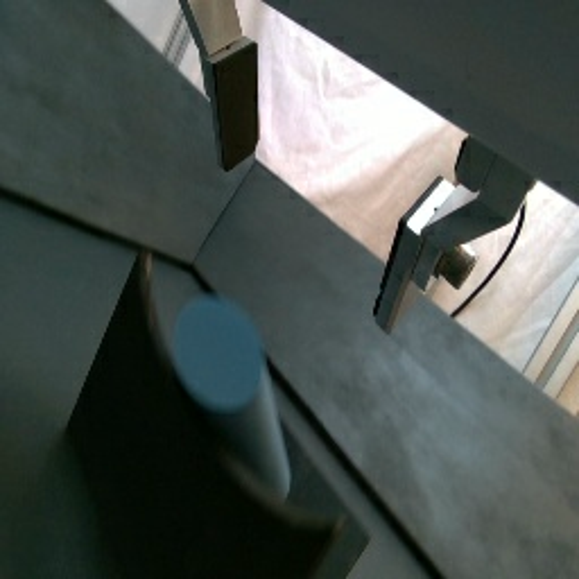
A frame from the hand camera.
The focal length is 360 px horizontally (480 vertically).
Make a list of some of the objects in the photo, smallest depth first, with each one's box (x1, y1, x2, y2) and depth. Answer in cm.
- blue cylinder: [174, 296, 292, 498], 13.1 cm
- white cloth sheet: [113, 0, 579, 371], 62.5 cm

